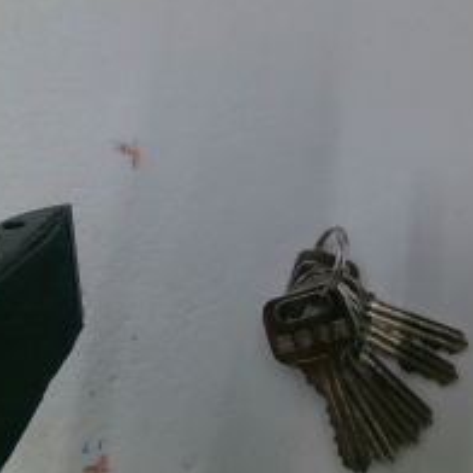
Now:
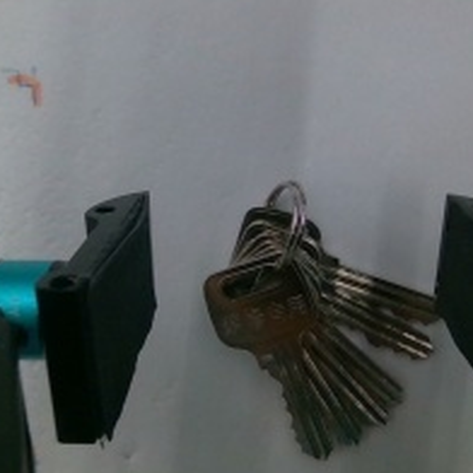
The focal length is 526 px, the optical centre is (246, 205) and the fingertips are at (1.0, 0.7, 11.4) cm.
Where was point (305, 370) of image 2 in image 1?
[346, 388]
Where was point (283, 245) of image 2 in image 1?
[327, 277]
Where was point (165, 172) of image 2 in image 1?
[233, 221]
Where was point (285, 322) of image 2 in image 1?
[330, 343]
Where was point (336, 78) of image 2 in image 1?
[372, 150]
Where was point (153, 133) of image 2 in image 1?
[225, 191]
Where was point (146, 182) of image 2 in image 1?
[217, 229]
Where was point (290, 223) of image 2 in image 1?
[334, 260]
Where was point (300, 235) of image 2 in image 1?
[342, 270]
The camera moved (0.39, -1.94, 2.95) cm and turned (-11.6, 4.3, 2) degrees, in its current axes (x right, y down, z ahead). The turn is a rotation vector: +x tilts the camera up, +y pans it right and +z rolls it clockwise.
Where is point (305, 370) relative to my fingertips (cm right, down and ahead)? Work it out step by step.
In image 1: (346, 388)
Lens distortion: small
Corrected for the turn = (346, 388) rotated by (11.6, -4.3, -2) degrees = (306, 271)
Disparity in y = 271 − 370 = -99 px
Pixels from centre = 271 − 205 = 66 px
Depth = (focal length × move down − pixels from centre × move ahead) ÷ disparity = (526 × (-1.94) − 66 × 2.95) ÷ (-99) = (-1020.44 − 194.7) ÷ (-99) = -1215.14 ÷ (-99) = 12.3 cm
Right of the camera = (x − centre x) × depth ÷ focal length = (305 − 246) × 12.3 ÷ 526 = 1.4 cm
Down from the camera = (y − centre y) × depth ÷ focal length = (370 − 205) × 12.3 ÷ 526 = 3.9 cm
From the fingertips = (right, down, depth) − fingertips = (1.4, 3.9, 12.3) − (1.0, 0.7, 11.4) = (0.4, 3.2, 0.9) cm
Between the fingers? no
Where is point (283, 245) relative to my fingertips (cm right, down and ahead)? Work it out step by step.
In image 1: (327, 277)
Lens distortion: small
Corrected for the turn = (327, 277) rotated by (11.6, -4.3, -2) degrees = (287, 168)
Disparity in y = 168 − 245 = -77 px
Pixels from centre = 168 − 205 = -37 px
Depth = (focal length × move down − pixels from centre × move ahead) ÷ disparity = (526 × (-1.94) − (-37) × 2.95) ÷ (-77) = (-1020.44 − (-109.15)) ÷ (-77) = -911.29 ÷ (-77) = 11.8 cm
Right of the camera = (x − centre x) × depth ÷ focal length = (283 − 246) × 11.8 ÷ 526 = 0.8 cm
Down from the camera = (y − centre y) × depth ÷ focal length = (245 − 205) × 11.8 ÷ 526 = 0.9 cm
From the fingertips = (right, down, depth) − fingertips = (0.8, 0.9, 11.8) − (1.0, 0.7, 11.4) = (-0.2, 0.2, 0.4) cm
Between the fingers? yes
